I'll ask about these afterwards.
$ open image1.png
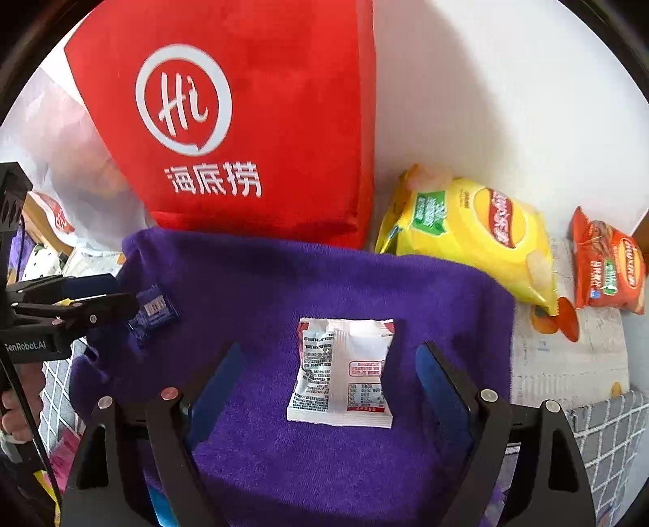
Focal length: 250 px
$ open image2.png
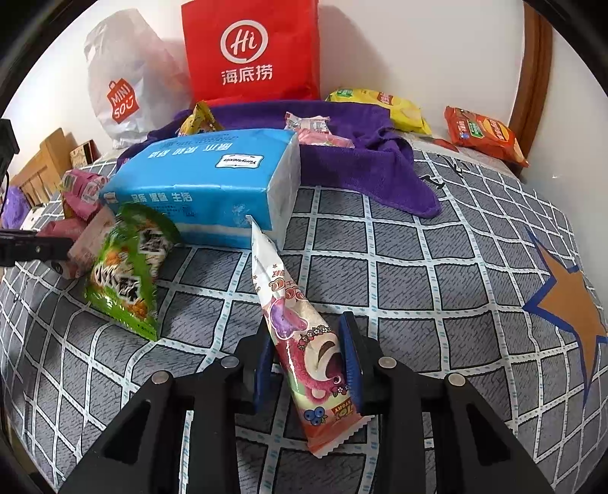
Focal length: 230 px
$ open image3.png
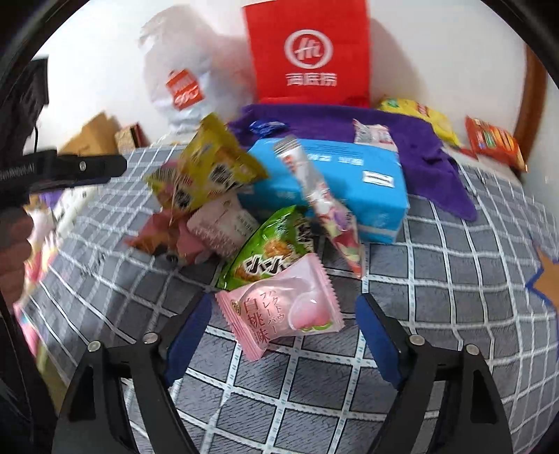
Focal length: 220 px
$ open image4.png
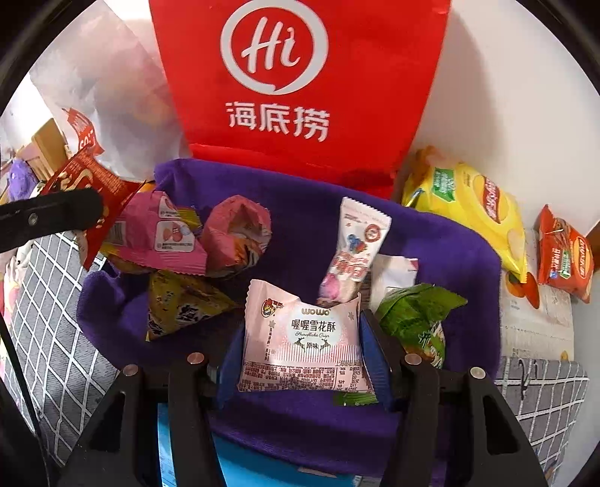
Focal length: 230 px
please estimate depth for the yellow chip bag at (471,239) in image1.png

17 cm

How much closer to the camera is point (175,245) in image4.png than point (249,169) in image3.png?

3 cm

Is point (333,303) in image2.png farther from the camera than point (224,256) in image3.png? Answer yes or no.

no

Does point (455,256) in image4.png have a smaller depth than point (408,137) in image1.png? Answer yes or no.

yes

